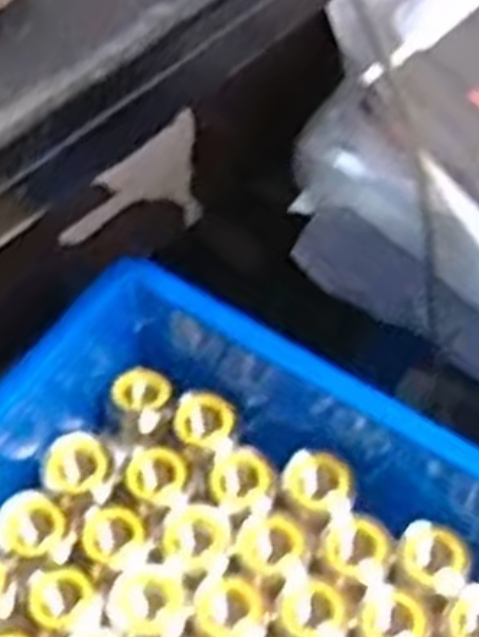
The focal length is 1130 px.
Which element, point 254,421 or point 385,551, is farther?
point 254,421

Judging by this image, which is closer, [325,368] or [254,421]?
[325,368]

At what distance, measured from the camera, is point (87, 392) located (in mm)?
662

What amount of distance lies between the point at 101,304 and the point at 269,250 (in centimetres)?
16.9

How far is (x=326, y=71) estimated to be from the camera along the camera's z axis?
66.6cm

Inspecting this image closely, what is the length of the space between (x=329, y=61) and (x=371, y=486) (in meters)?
0.247

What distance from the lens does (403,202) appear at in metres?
0.597

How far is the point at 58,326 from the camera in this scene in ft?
2.156

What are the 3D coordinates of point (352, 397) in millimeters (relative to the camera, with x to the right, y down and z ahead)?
(58, 40, 571)

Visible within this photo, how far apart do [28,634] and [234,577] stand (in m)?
0.108

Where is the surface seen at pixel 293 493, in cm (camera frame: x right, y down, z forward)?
(3.0, 9.6, 61.1)

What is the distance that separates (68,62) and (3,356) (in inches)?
9.66

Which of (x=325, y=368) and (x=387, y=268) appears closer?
(x=325, y=368)

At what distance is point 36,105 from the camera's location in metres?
0.432

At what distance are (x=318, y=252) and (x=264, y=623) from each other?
8.67 inches

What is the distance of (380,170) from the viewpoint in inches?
24.03

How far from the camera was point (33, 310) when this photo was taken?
2.106ft

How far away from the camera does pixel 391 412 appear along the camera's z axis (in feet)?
1.852

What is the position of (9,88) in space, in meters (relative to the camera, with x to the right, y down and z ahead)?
(-0.085, -0.085, 0.431)

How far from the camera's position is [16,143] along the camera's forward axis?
0.427 m

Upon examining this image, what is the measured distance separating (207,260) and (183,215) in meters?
0.114
